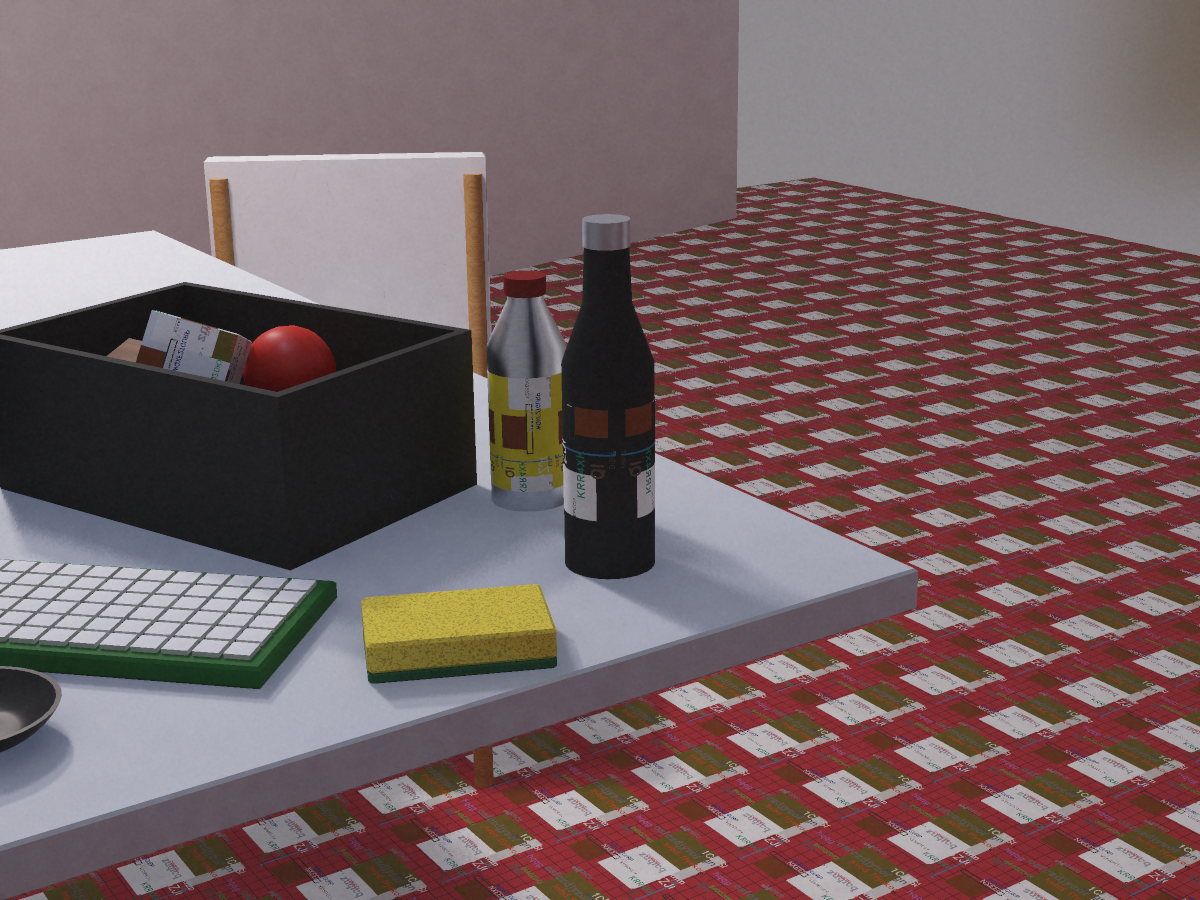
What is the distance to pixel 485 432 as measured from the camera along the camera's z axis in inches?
56.12

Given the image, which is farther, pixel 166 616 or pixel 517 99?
pixel 517 99

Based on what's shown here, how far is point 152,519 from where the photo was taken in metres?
1.22

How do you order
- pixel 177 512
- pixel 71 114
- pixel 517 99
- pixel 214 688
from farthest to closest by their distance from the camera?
pixel 517 99
pixel 71 114
pixel 177 512
pixel 214 688

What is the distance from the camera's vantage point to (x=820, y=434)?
4029 millimetres

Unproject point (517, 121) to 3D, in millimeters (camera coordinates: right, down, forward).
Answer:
(-266, -1058, 5587)

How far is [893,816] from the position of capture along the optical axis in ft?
7.90

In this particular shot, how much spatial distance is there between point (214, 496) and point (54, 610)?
156mm

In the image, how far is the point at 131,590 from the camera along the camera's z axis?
1077 mm

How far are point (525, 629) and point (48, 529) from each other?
16.52 inches

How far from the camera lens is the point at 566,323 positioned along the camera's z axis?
5042 millimetres

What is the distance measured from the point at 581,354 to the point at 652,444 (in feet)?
0.26

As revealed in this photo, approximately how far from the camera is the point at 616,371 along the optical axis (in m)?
1.08

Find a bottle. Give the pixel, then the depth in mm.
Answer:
[608,416], 1093 mm

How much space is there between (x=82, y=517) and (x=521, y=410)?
0.33 metres

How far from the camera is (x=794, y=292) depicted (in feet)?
17.63

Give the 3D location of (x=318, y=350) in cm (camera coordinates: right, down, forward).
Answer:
(-20.5, -7.2, 126.2)

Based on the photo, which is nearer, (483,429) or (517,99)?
(483,429)
